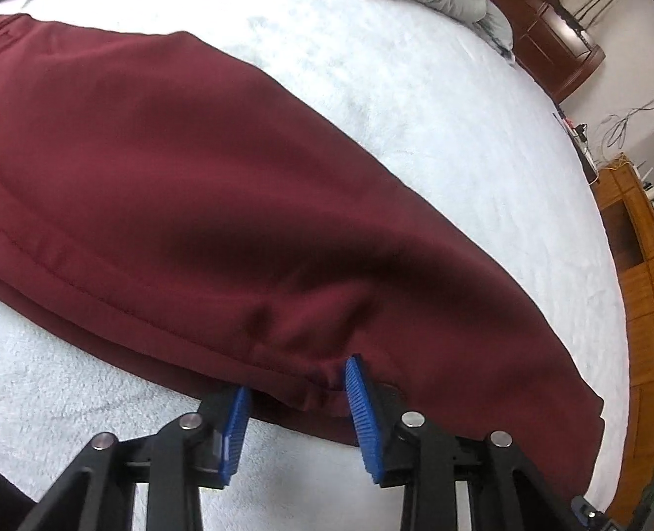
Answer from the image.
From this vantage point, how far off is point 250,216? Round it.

12cm from the camera.

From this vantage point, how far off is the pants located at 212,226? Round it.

11cm from the camera.

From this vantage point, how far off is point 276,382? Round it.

11cm from the camera.

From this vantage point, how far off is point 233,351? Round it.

11cm from the camera.

